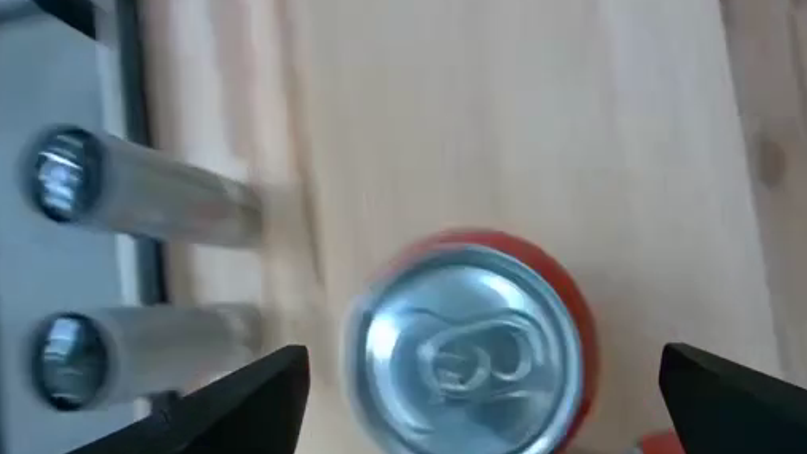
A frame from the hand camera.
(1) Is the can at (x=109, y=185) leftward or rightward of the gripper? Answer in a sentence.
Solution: To center on the can at (x=109, y=185), the arm must translate left.
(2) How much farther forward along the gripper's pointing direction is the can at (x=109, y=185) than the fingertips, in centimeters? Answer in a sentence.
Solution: Along where the gripper points, the separation between its tips and the can at (x=109, y=185) is 17.9 cm.
